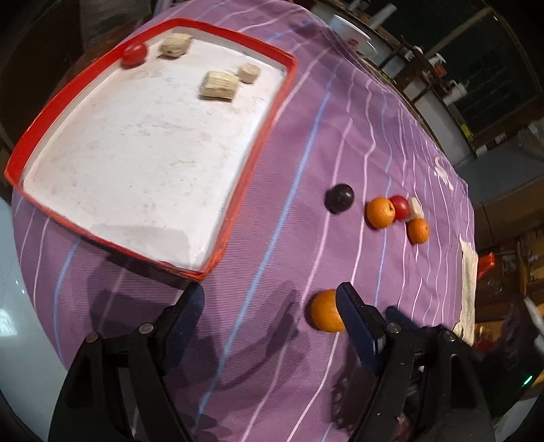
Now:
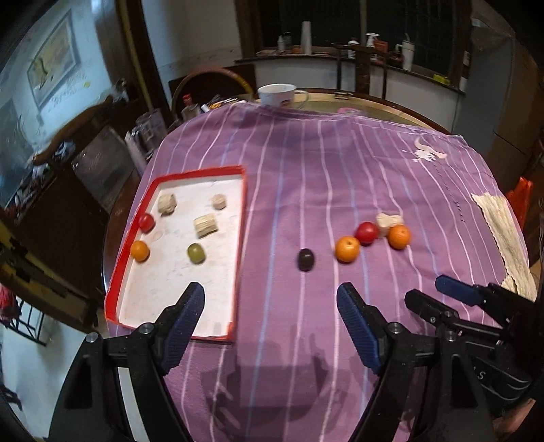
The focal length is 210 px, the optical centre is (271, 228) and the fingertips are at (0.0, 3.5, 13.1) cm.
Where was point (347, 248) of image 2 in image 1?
[386, 212]
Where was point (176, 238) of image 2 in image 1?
[166, 86]
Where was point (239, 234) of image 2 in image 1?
[262, 120]
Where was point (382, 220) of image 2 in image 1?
[415, 204]
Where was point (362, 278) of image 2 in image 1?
[381, 253]
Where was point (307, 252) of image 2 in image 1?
[348, 190]
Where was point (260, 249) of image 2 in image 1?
[286, 154]
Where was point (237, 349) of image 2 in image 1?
[207, 297]
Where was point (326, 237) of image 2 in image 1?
[360, 187]
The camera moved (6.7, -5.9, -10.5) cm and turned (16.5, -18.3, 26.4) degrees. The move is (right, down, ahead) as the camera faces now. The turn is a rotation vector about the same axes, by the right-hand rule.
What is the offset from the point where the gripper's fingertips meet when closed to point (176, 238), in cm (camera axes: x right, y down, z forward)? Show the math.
In image 1: (166, 86)
Lens distortion: too large to triangulate
Depth ≈ 32.1 cm
Right of the camera ≈ -15.5 cm
Down from the camera ≈ 1.6 cm
Offset = (right, down, depth) - fingertips = (-15.5, 1.6, 32.1) - (0.0, 3.5, 13.1) = (-15.5, -1.9, 19.0) cm
Would closing now pinch that exact spot? no
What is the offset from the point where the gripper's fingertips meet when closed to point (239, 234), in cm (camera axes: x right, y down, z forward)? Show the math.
In image 1: (262, 120)
Lens distortion: small
With the camera's turn undone = (262, 120) rotated by (-16.5, 18.3, -26.4) degrees = (295, 185)
Disparity in x = 295 - 239 = 56 px
Pixels from centre = 295 - 271 = 24 px
Depth = (focal length · move right - pixels from centre · move ahead) / disparity = (210 · 6.7 - 24 · (-10.5)) / 56 = (1407 - (-252)) / 56 = 1659 / 56 = 29.6 cm
Right of the camera = (x - centre x) · depth / focal length = (239 - 271) · 29.6 / 210 = -4.5 cm
Down from the camera = (y - centre y) · depth / focal length = (234 - 228) · 29.6 / 210 = 0.8 cm
Offset = (right, down, depth) - fingertips = (-4.5, 0.8, 29.6) - (0.0, 3.5, 13.1) = (-4.5, -2.7, 16.5) cm
Would closing now pinch that exact spot? no
